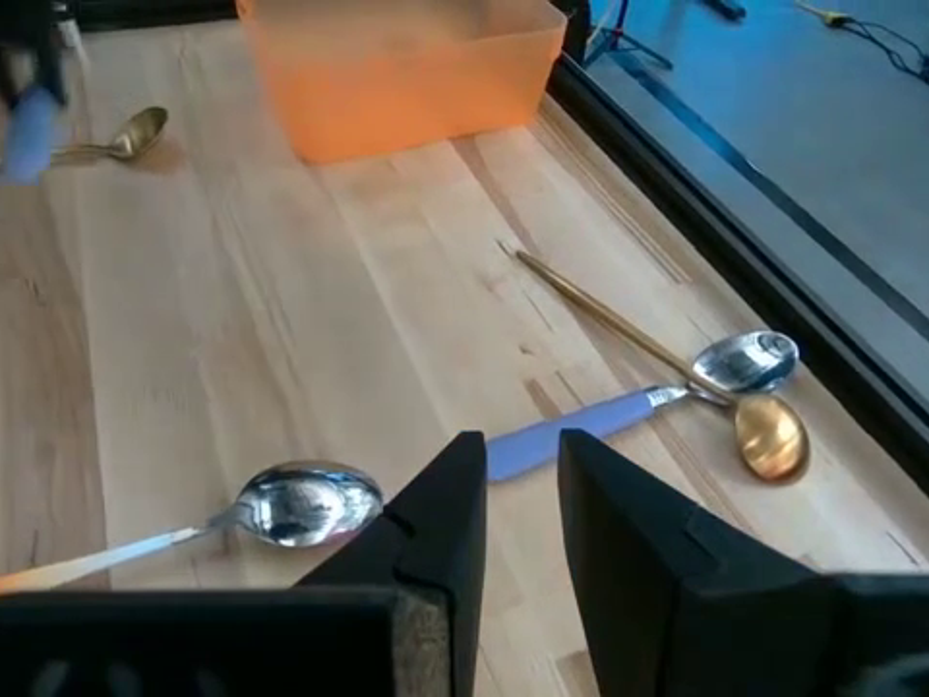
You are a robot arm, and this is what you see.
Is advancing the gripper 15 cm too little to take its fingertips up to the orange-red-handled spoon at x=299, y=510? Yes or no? no
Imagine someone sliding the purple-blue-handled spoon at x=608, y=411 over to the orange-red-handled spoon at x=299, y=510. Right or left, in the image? left
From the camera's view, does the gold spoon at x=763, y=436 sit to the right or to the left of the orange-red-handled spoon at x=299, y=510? right
